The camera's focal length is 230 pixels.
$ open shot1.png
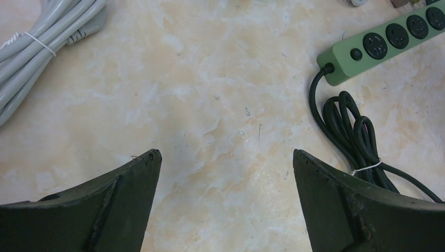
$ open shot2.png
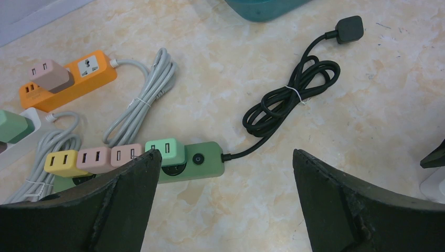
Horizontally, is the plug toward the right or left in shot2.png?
Left.
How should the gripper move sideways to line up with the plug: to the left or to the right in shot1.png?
Left.
